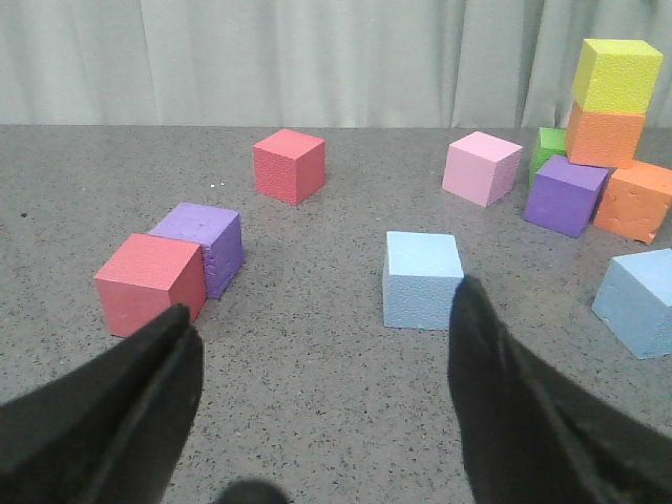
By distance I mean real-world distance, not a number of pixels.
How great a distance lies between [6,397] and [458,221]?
449mm

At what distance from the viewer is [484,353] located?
96mm

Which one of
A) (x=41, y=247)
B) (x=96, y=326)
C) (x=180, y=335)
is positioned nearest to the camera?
(x=180, y=335)

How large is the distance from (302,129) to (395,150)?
154 millimetres

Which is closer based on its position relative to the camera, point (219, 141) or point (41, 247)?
point (41, 247)

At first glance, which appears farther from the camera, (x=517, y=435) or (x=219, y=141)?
(x=219, y=141)

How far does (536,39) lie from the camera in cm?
73.7

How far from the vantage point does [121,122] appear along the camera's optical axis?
2.574 feet

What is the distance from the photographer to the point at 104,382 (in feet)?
0.25

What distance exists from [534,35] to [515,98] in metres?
0.09

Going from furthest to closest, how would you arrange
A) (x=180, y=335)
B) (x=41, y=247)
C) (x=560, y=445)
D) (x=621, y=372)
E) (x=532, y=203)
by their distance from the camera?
(x=532, y=203)
(x=41, y=247)
(x=621, y=372)
(x=180, y=335)
(x=560, y=445)

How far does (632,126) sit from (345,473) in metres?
0.44

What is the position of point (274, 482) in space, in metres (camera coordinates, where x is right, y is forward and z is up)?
(-0.039, 0.327, -0.160)

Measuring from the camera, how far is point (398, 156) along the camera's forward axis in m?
0.72

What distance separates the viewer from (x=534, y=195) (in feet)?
1.85

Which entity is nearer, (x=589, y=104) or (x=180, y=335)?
(x=180, y=335)

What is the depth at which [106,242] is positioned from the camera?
0.53 meters

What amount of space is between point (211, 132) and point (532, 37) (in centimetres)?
48.3

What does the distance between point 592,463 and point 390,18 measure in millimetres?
719

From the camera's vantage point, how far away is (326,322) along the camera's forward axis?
444mm

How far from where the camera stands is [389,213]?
592 mm

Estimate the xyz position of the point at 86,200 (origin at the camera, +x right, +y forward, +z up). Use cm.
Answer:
(-29.0, 60.2, 3.3)

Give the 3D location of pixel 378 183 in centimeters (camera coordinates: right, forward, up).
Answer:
(5.3, 65.3, 5.8)
